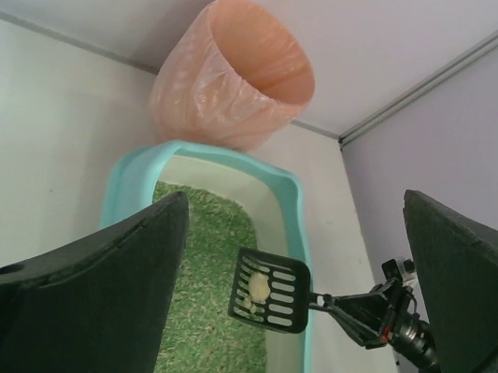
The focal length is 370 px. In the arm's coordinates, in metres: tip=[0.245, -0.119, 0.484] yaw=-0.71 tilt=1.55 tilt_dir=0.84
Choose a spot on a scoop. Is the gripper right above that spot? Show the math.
Scoop: at (270, 290)
Spot straight below the gripper: (32, 356)
Gap right in the picture ~ 0.220 m
Gap up in the picture ~ 0.082 m
Picture right, in the arm's axes = (cos(yaw), sin(yaw)) = (cos(-0.71), sin(-0.71)) = (0.758, -0.652)
Picture up, in the arm's axes = (-sin(yaw), cos(yaw)) = (0.652, 0.758)
Move = gap right * picture right + gap up * picture up = 0.220 * (0.758, -0.652) + 0.082 * (0.652, 0.758) = (0.220, -0.081) m
Goal = tip + move = (0.245, -0.119) + (0.220, -0.081) = (0.465, -0.200) m
Distance to move = sqrt(0.220**2 + (-0.081)**2) = 0.234 m
Lined up (within 0.02 m)? 0.234 >= 0.02, so no
